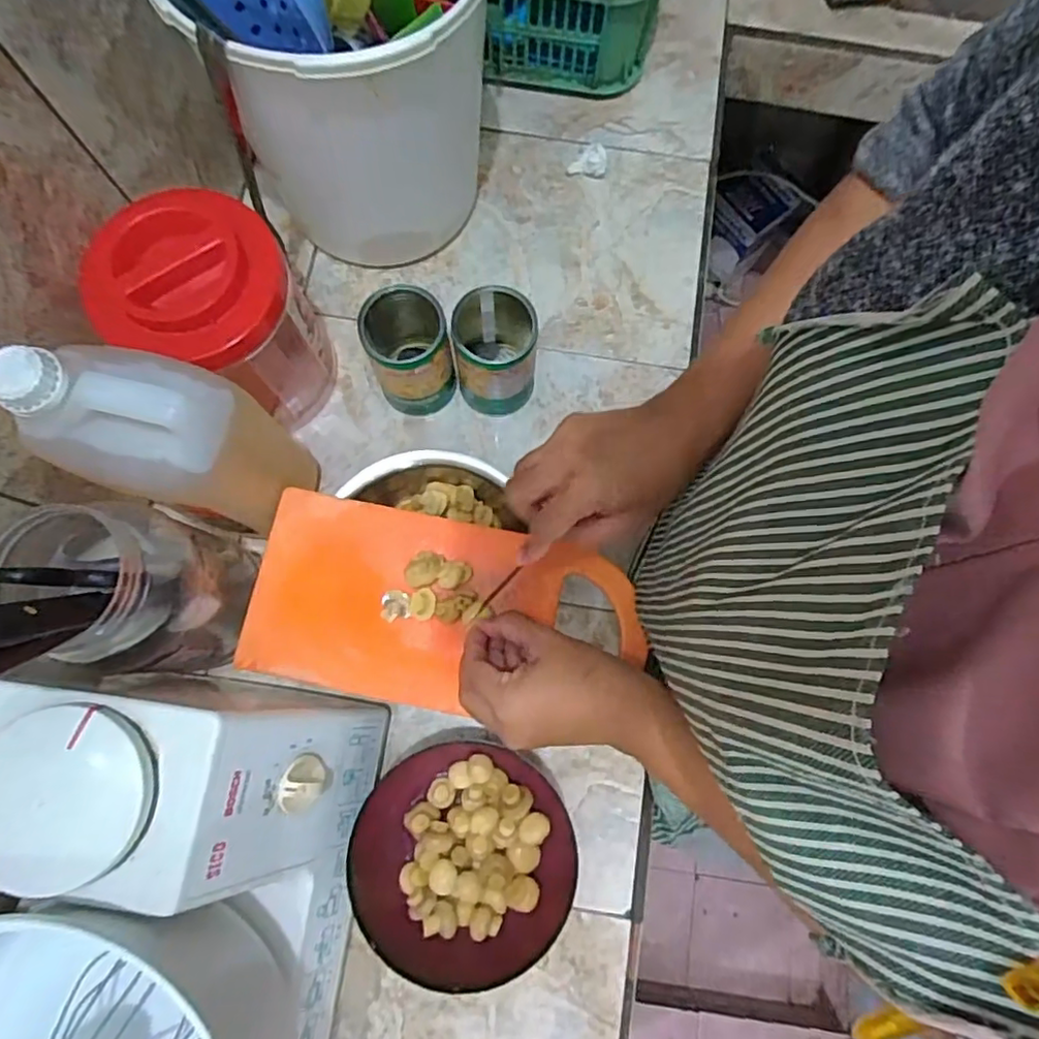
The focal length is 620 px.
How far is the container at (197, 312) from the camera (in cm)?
52.3
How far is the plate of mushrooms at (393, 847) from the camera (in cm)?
48.4
